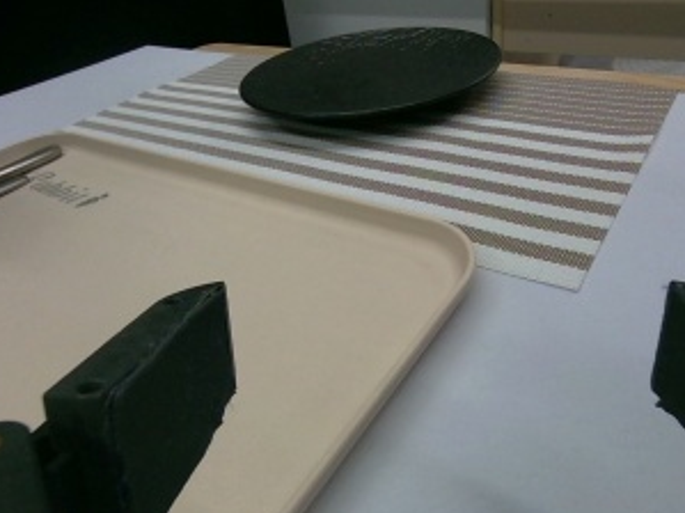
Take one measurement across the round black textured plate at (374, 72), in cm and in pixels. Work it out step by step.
True size ≈ 20.0 cm
Edges: (242, 95), (500, 52)
Apparent size = sqrt((500 - 242)^2 + (95 - 52)^2) = 262 px
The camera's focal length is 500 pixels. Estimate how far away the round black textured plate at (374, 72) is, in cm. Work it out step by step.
Depth = focal length * true size / apparent size = 500 * 20.0 / 262 = 38.2 cm
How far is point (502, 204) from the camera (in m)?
0.259
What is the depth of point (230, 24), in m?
1.242
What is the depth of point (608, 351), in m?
0.179
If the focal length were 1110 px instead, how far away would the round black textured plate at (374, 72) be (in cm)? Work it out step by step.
Depth = focal length * true size / apparent size = 1110 * 20.0 / 262 = 84.7 cm
